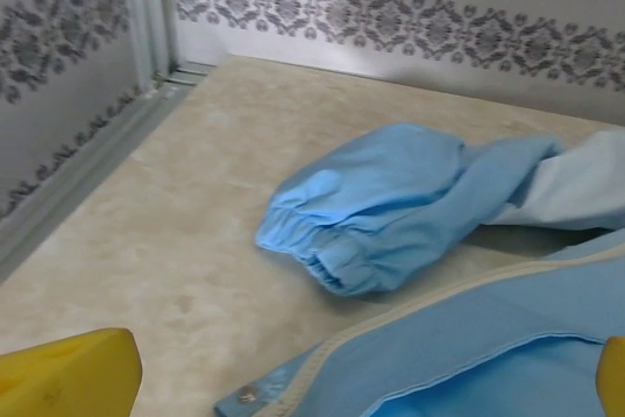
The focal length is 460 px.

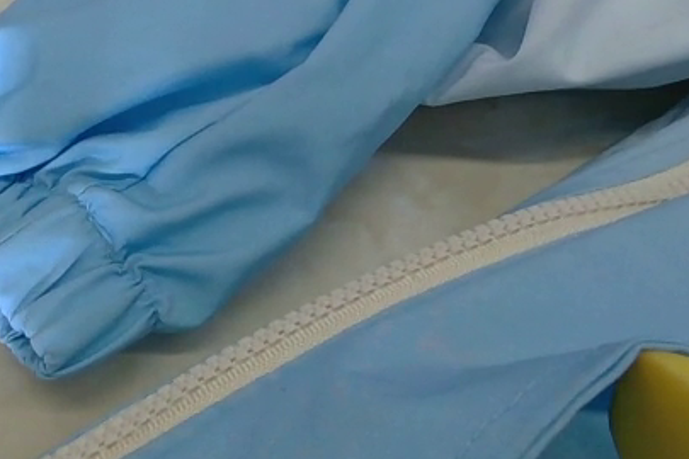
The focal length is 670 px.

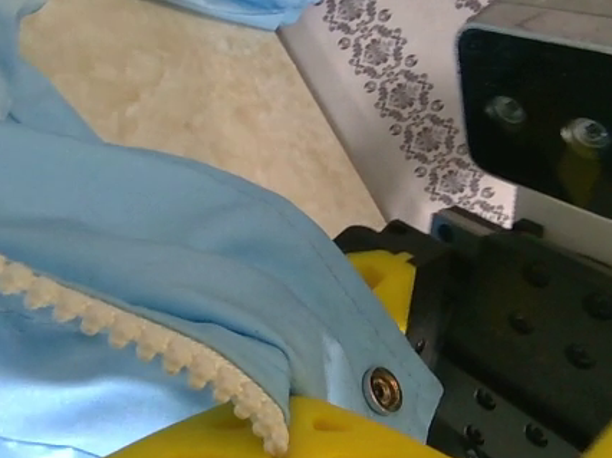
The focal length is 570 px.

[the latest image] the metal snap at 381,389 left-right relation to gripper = right
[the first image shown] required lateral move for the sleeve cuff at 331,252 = left
